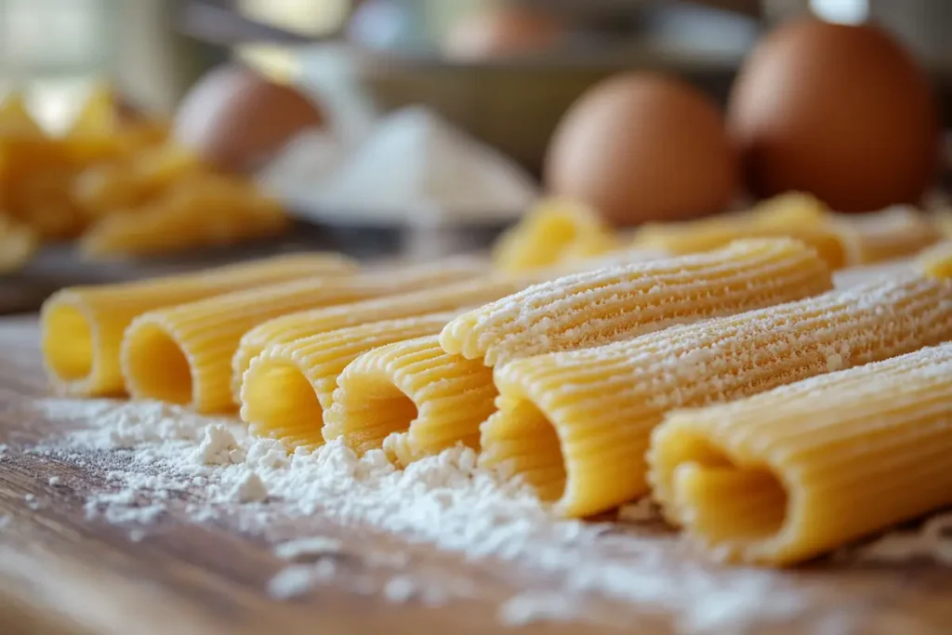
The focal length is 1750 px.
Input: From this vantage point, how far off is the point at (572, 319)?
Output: 8.1 in
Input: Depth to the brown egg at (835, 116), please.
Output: 14.3 in
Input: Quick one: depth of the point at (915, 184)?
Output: 14.9 in
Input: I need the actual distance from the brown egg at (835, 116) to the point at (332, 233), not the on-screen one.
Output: 4.4 in
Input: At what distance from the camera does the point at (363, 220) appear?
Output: 14.4 in
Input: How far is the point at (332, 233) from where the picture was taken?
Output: 15.2 in
